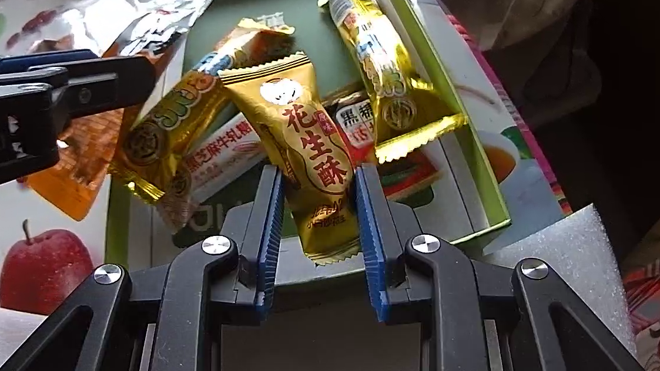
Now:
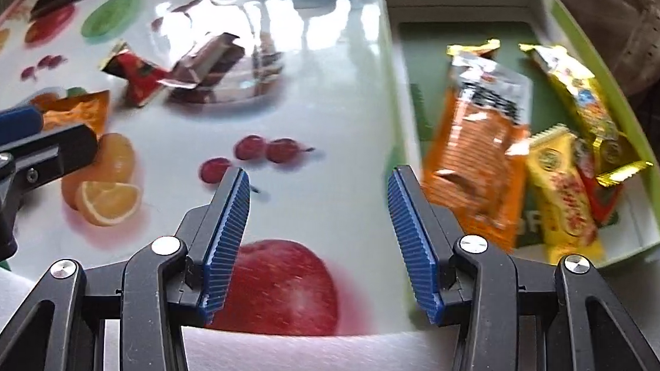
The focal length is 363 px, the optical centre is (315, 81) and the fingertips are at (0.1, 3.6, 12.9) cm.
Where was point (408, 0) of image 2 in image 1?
out of view
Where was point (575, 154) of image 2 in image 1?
[346, 118]
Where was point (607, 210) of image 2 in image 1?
[398, 188]
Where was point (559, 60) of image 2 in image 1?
[348, 7]
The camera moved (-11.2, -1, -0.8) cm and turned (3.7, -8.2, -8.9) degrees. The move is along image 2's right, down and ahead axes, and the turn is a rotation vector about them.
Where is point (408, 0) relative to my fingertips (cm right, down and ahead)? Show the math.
Match in image 1: out of view, so can't triangulate
Depth by eye ≈ 29.6 cm
Right of the camera ≈ 7.9 cm
Down from the camera ≈ -6.9 cm
Offset = (right, down, depth) - fingertips = (7.9, -6.9, 29.6) - (0.1, 3.6, 12.9) = (7.8, -10.5, 16.7) cm
Would the fingertips close on that exact spot? no
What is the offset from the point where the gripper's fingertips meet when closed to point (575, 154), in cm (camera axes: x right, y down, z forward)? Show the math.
Match in image 1: (346, 118)
Lens distortion: too large to triangulate
Depth by eye ≈ 15.9 cm
Right of the camera ≈ 14.3 cm
Down from the camera ≈ 4.0 cm
Offset = (right, down, depth) - fingertips = (14.3, 4.0, 15.9) - (0.1, 3.6, 12.9) = (14.2, 0.4, 3.0) cm
Would the fingertips close on that exact spot? no
